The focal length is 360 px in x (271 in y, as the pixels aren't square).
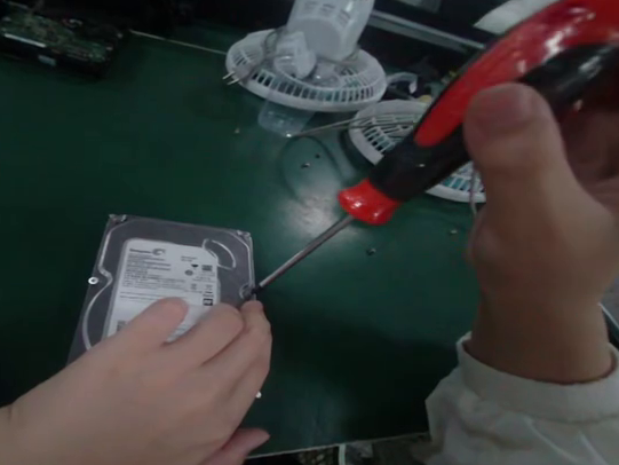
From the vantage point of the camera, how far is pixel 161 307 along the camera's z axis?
0.448 ft

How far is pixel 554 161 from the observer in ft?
0.386

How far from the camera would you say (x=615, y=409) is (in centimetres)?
19.6

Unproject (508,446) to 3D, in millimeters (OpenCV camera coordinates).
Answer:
(97, 144, 195)

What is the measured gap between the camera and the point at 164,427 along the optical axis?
4.60 inches

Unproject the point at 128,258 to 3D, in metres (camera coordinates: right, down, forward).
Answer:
(-0.111, 0.021, 0.201)

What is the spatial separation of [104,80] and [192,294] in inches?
12.98

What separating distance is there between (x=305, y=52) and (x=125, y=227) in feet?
1.121

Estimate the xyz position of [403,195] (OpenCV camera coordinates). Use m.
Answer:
(0.035, -0.018, 0.156)

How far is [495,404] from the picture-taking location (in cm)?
20.3

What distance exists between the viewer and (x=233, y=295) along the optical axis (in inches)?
8.59

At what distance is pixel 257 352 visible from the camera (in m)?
0.165

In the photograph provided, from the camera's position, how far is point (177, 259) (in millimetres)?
217

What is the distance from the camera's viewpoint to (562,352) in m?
0.173
